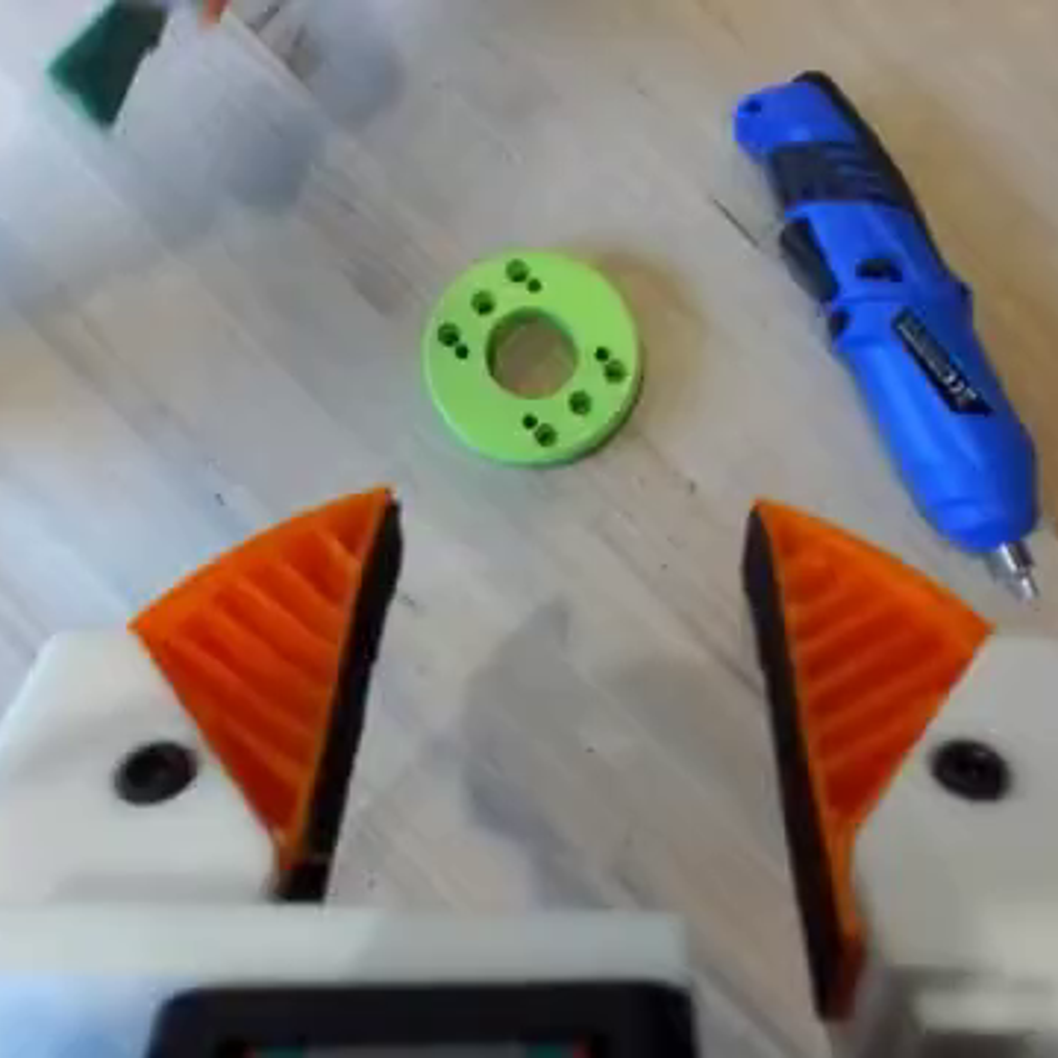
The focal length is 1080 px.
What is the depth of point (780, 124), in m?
0.429
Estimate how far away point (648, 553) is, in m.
0.445
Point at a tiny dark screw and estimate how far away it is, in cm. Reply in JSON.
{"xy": [157, 768], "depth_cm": 14.3}
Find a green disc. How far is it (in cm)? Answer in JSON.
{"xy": [530, 430], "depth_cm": 43.2}
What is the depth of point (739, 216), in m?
0.458
